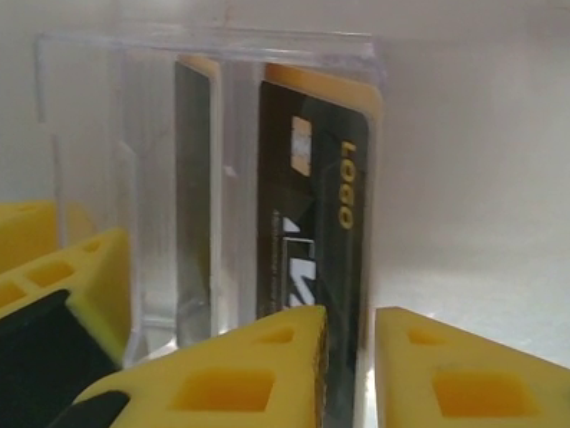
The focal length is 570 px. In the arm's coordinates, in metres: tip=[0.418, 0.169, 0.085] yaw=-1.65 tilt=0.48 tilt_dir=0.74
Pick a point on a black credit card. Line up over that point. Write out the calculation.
Black credit card: pixel (310, 203)
Where the gripper would land: (373, 303)
Offset right in the image ≈ -0.015 m
Offset up in the image ≈ 0.016 m
Image right, in the arm's axes = (cos(yaw), sin(yaw)) = (cos(-1.65), sin(-1.65)) = (-0.079, -0.997)
Image up, in the arm's axes = (-sin(yaw), cos(yaw)) = (0.997, -0.079)
Move = offset right × image right + offset up × image up = -0.015 × (-0.079, -0.997) + 0.016 × (0.997, -0.079) = (0.017, 0.014) m
Target = tip + move = (0.418, 0.169) + (0.017, 0.014) = (0.435, 0.183) m
Length of the move = √(0.017² + 0.014²) = 0.022 m
Already lined up (within 0.02 m)? 0.022 ≥ 0.02, so no
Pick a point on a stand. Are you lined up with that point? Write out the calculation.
Stand: pixel (88, 145)
Where the gripper would land: (373, 303)
Offset right in the image ≈ -0.126 m
Offset up in the image ≈ 0.012 m
Image right, in the arm's axes = (cos(yaw), sin(yaw)) = (cos(-1.65), sin(-1.65)) = (-0.079, -0.997)
Image up, in the arm's axes = (-sin(yaw), cos(yaw)) = (0.997, -0.079)
Move = offset right × image right + offset up × image up = -0.126 × (-0.079, -0.997) + 0.012 × (0.997, -0.079) = (0.022, 0.125) m
Target = tip + move = (0.418, 0.169) + (0.022, 0.125) = (0.440, 0.294) m
Length of the move = √(0.022² + 0.125²) = 0.127 m
Lined up (within 0.02 m)? 0.127 ≥ 0.02, so no
